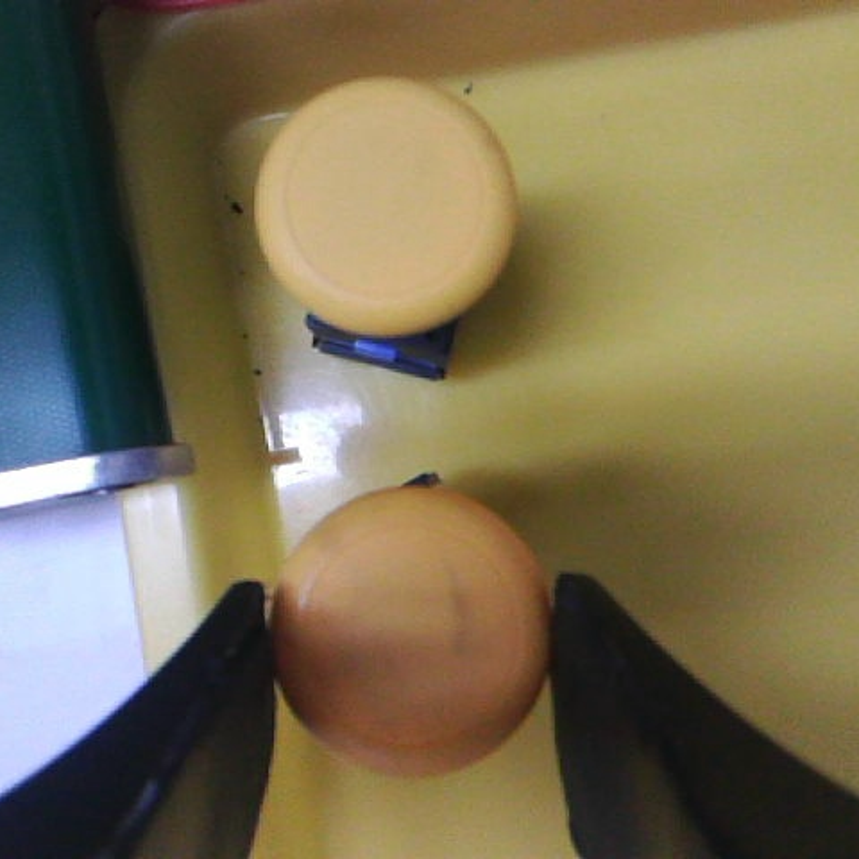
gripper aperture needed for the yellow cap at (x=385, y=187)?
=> 3.9 centimeters
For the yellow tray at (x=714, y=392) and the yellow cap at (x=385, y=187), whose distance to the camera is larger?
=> the yellow tray
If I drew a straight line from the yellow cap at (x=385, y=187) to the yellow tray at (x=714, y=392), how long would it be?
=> 10.9 centimeters
